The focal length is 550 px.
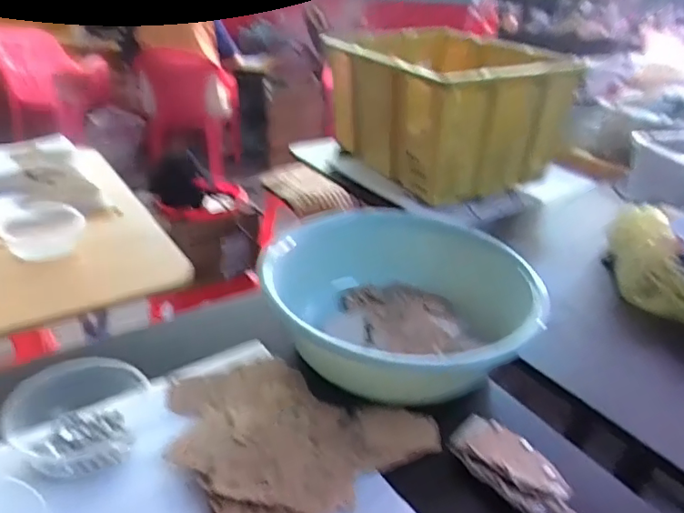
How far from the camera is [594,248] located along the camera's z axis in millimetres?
985

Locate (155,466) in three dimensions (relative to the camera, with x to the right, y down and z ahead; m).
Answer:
(-0.156, 0.175, 0.459)

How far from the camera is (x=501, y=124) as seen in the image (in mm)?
1073

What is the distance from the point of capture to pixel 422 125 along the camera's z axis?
107.4 centimetres

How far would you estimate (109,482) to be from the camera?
443mm

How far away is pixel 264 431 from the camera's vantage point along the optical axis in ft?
1.608

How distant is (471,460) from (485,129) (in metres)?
0.741

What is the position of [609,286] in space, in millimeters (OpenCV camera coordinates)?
(402, 46, 825)

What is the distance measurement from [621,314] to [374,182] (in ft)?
2.101

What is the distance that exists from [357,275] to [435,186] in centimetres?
35.9

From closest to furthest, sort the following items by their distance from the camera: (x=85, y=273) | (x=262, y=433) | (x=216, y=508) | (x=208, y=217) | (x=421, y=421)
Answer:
(x=216, y=508), (x=262, y=433), (x=421, y=421), (x=85, y=273), (x=208, y=217)

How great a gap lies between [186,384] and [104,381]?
0.090 metres

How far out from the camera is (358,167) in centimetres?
134.4

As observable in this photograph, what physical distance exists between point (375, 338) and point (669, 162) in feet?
2.283

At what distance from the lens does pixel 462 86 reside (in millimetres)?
984

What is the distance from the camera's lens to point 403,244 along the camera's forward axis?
781 mm

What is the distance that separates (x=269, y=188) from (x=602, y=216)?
1062mm

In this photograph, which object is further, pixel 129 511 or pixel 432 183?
pixel 432 183

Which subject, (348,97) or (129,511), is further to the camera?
(348,97)

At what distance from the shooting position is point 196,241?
150.7cm

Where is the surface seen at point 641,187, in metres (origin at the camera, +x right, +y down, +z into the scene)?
(0.579, -0.133, 1.063)

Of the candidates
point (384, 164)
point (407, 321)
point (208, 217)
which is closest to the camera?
point (407, 321)

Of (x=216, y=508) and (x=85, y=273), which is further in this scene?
(x=85, y=273)
